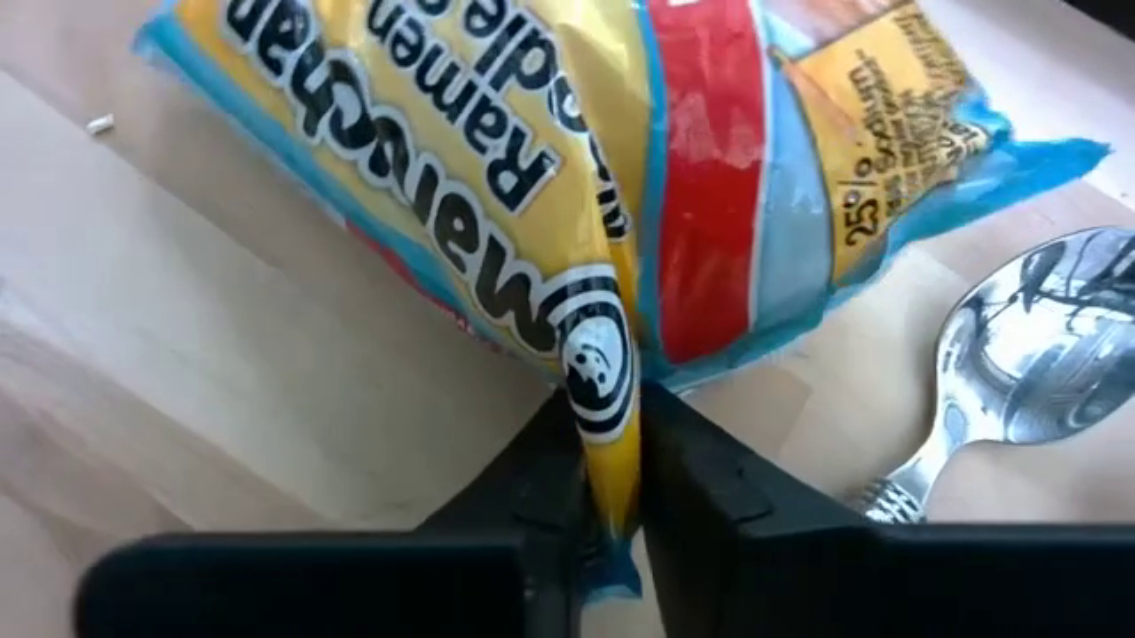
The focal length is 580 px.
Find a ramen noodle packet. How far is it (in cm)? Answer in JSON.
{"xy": [586, 178], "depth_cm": 7.9}
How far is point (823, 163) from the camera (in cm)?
8.5
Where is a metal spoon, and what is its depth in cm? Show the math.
Location: (1018, 362)
Edges: (962, 299), (1038, 444)
Apparent span = √((1038 − 962)² + (444 − 299)²) = 164 px
True span ≈ 3.5 cm
Depth = focal length × true span ÷ apparent span = 580 × 3.5 ÷ 164 = 12.4 cm
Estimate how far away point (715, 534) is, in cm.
6.6
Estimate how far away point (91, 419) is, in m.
0.11
